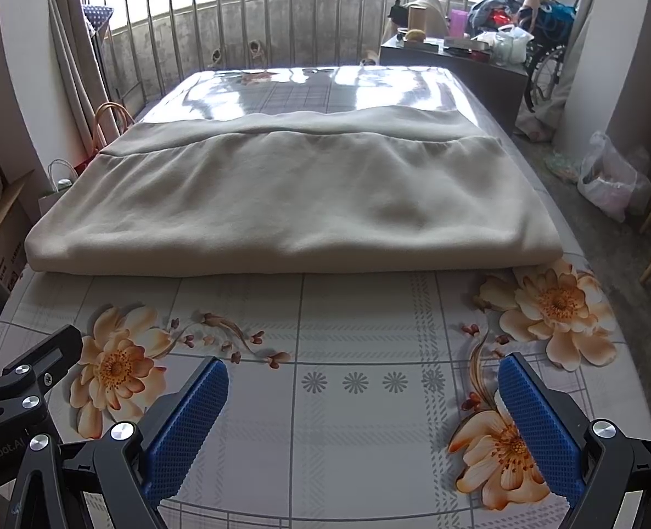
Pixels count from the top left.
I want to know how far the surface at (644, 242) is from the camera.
90.5 centimetres
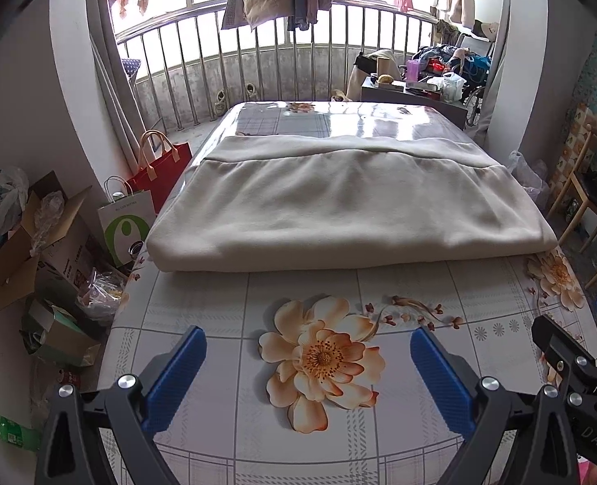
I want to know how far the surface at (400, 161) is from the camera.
27.3 centimetres
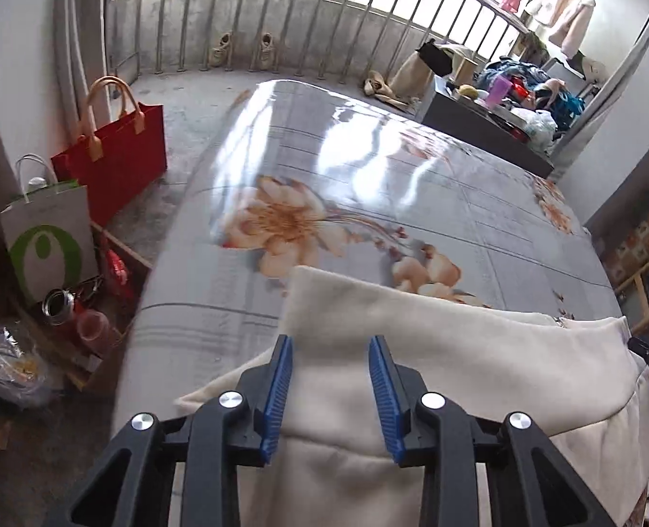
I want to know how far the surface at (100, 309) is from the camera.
49.5 centimetres
